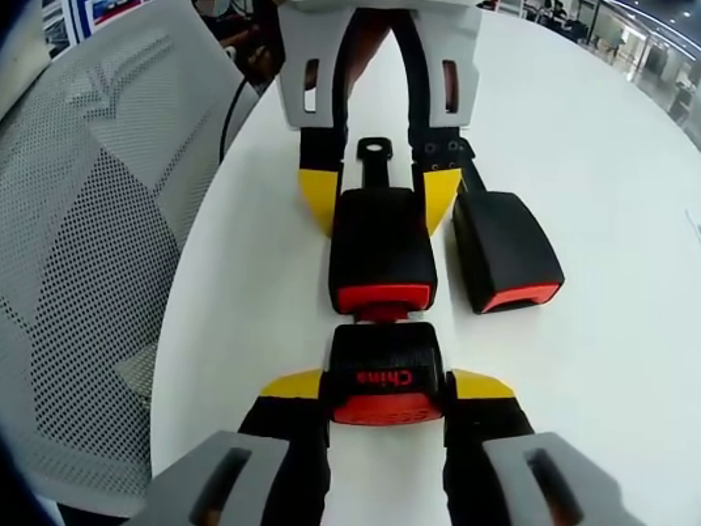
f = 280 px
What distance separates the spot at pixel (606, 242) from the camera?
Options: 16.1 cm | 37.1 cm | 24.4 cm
16.1 cm
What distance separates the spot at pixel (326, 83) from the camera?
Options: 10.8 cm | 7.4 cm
10.8 cm
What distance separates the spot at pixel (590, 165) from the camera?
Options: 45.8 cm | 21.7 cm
21.7 cm
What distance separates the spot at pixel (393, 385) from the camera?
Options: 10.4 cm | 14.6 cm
10.4 cm
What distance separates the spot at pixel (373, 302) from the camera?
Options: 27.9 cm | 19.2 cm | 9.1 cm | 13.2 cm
13.2 cm
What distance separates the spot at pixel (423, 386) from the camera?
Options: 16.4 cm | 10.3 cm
10.3 cm
